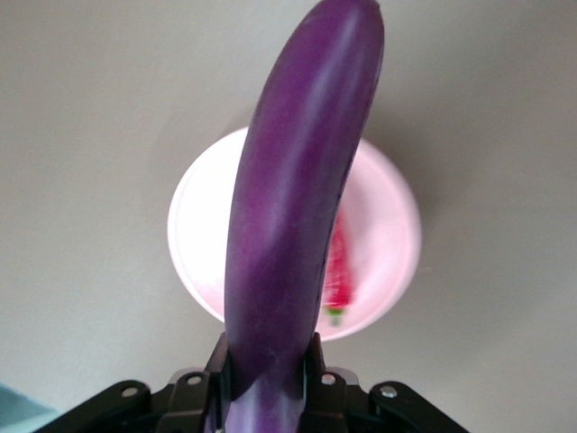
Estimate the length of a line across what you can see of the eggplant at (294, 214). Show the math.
Actual size ≈ 3.4 cm
Edges: (232, 201), (333, 223)
Size in pixels = √((333 - 232)² + (223 - 201)²) = 103 px
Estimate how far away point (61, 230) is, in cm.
32.5
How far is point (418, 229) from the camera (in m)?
0.290
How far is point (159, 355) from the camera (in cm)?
39.6
